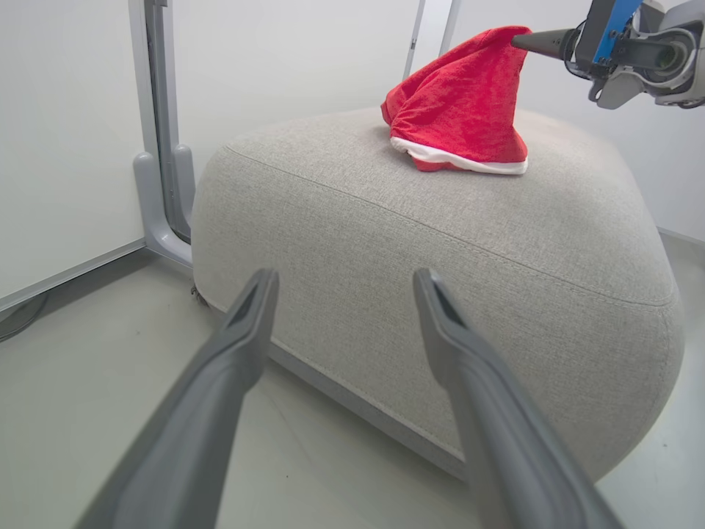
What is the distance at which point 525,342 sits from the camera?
0.292 metres

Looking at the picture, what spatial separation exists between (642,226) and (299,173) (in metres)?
0.375

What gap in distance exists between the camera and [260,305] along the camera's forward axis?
0.088 metres

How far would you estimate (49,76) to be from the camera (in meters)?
0.454

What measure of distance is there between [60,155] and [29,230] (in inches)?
4.67

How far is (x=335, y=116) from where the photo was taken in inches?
21.03

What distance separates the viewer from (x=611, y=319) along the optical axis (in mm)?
271

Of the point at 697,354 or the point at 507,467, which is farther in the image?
the point at 697,354

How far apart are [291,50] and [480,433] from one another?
0.945 m

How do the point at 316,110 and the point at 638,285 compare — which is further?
the point at 316,110

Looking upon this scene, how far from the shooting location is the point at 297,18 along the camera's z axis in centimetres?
79.1

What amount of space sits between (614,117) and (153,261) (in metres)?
1.454

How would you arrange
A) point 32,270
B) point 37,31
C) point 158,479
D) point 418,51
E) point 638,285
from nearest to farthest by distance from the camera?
point 158,479 → point 638,285 → point 37,31 → point 32,270 → point 418,51

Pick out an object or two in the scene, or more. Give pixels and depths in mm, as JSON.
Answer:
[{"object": "seat", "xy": [475, 243], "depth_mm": 311}]

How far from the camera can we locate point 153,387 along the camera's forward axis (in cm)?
52.2

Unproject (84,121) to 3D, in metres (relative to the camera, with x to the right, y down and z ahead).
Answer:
(-0.398, -0.212, 0.516)

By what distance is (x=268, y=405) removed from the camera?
1.718 feet

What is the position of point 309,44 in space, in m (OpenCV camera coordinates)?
(-0.106, -0.547, 0.866)
